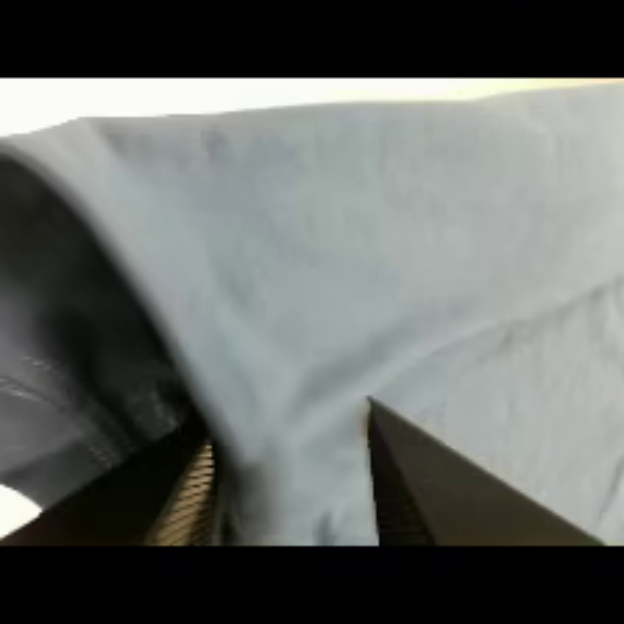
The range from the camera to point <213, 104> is 7.2 inches.
